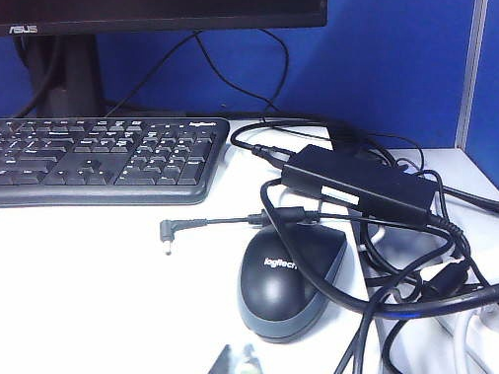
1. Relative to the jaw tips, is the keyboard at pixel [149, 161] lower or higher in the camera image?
higher
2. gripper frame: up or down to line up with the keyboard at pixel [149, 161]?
down
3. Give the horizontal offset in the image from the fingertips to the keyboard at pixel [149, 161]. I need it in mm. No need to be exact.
124 to the left
